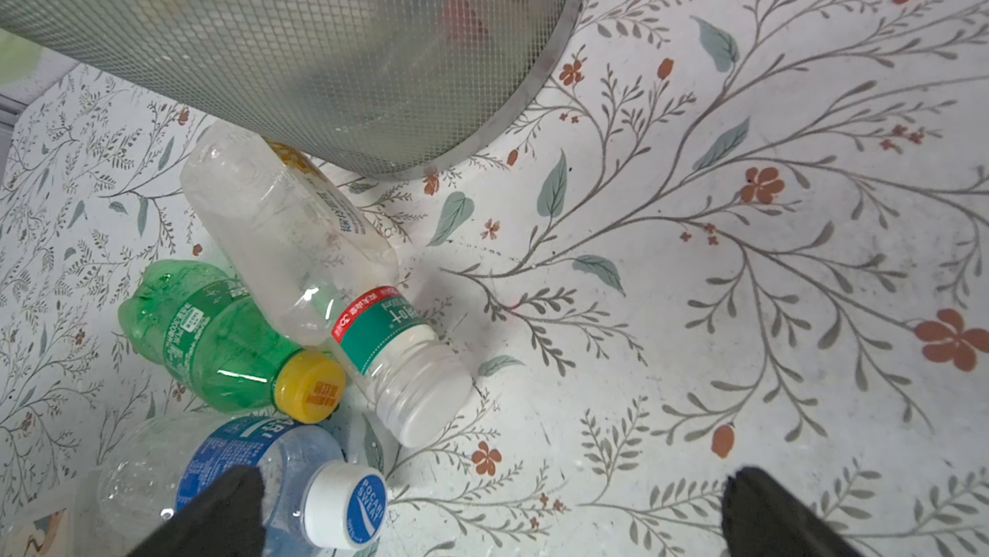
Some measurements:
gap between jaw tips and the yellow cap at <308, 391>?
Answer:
roughly 16.7 cm
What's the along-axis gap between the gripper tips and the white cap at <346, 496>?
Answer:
That'd be 7.1 cm.
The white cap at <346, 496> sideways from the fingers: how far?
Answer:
6.2 cm left to line up with the white cap at <346, 496>.
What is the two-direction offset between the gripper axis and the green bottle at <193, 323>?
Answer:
To line the gripper up with the green bottle at <193, 323> in its own frame, it should move 15.8 cm left and 7.2 cm down.
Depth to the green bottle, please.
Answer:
About 25.4 cm.
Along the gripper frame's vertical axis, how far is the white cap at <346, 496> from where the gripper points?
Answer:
About 10.1 cm down.
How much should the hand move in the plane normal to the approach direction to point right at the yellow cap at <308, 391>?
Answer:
In the tool frame, pointing the fingers straight at the yellow cap at <308, 391> calls for a shift of 8.9 cm left and 8.6 cm down.
